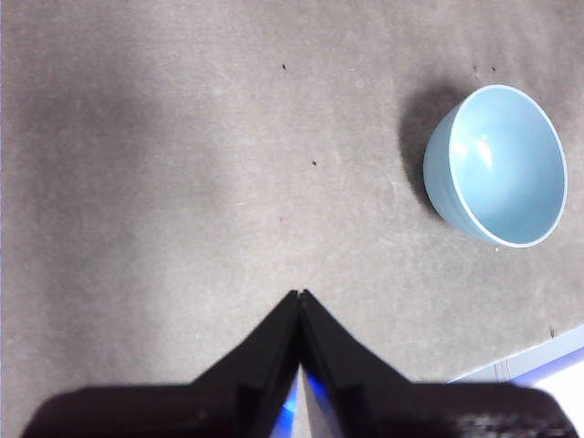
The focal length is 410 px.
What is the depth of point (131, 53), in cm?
26.1
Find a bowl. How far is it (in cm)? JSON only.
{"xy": [497, 164], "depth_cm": 36.1}
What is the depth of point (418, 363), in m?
0.317
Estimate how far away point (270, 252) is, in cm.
28.0
